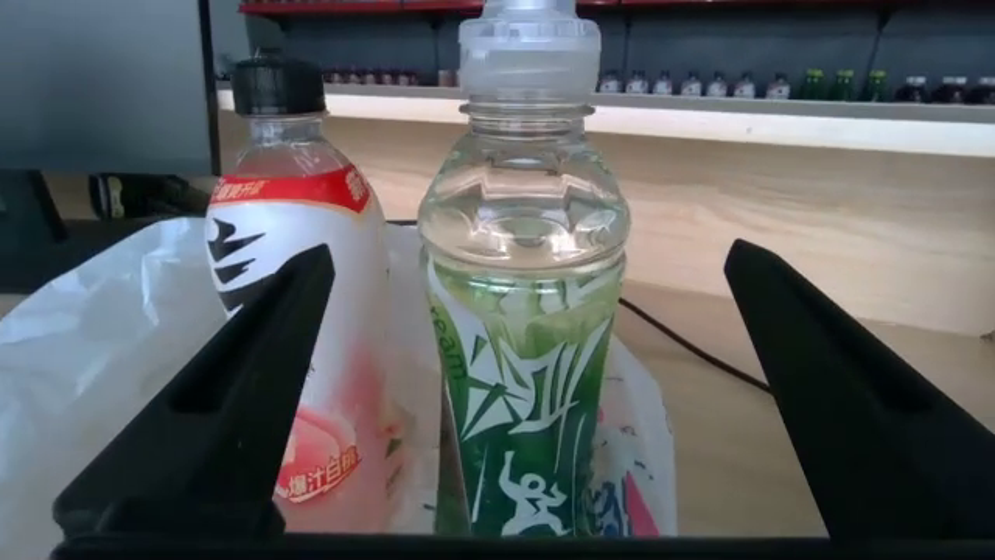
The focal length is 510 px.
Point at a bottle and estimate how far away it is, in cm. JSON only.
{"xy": [523, 212], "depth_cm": 13.4}
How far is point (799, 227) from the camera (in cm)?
44.5
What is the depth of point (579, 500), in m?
0.193
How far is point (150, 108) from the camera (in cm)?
49.3
